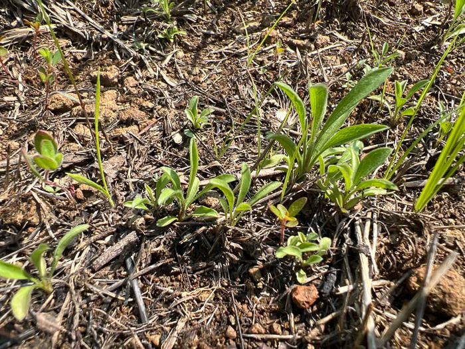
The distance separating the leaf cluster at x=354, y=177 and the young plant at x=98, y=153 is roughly 131 mm.
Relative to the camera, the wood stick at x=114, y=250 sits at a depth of 208 mm.
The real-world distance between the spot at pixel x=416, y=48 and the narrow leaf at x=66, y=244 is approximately 288 mm.
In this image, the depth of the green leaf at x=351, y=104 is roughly 216 mm.
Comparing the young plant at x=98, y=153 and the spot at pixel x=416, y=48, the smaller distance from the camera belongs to the young plant at x=98, y=153.
